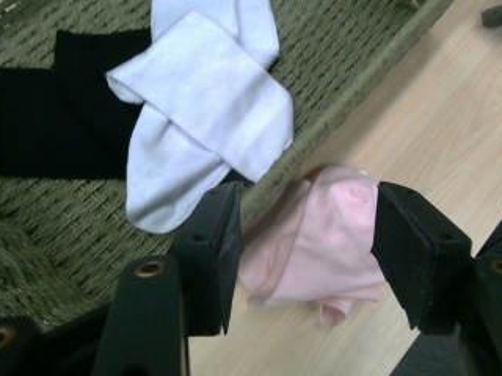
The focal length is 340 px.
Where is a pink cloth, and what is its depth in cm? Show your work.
Position in the image: (309, 262)
Opposite edges: (305, 300), (338, 166)
Size in the image = √((338 - 305)² + (300 - 166)²) = 138 px
Real size ≈ 11.3 cm
Depth = focal length · real size / size in the image = 340 · 11.3 / 138 = 27.8 cm
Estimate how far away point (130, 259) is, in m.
0.26
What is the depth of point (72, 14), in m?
0.28
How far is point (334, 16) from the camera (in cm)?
30.9
